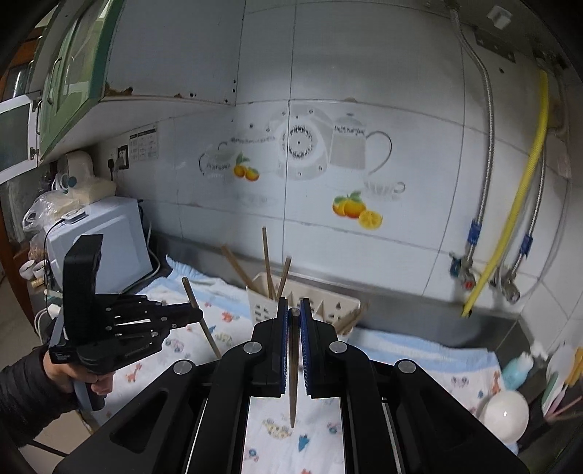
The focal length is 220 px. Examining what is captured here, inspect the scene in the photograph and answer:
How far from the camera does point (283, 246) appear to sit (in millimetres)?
503

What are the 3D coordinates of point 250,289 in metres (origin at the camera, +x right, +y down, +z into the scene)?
(-0.072, 0.073, 0.387)

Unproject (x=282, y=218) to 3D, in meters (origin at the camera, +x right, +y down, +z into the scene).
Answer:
(-0.018, -0.063, 0.475)

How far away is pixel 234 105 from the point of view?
1.307 feet

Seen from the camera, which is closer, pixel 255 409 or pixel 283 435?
pixel 283 435

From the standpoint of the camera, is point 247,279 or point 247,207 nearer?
point 247,279

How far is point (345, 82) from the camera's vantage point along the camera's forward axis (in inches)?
12.33

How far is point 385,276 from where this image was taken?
1.450ft

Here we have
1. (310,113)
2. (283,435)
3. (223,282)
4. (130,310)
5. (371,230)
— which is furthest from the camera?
(223,282)

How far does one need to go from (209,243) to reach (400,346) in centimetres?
54.9

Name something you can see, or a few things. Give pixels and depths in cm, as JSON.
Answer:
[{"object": "microwave", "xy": [124, 243], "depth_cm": 51.0}]

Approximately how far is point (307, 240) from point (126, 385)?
494mm

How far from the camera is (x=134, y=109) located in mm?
257

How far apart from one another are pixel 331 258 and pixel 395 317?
199 millimetres

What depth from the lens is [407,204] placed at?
368mm

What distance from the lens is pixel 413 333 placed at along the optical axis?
44.0 centimetres

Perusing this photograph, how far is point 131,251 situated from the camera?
0.539m

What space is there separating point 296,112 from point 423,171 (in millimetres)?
258
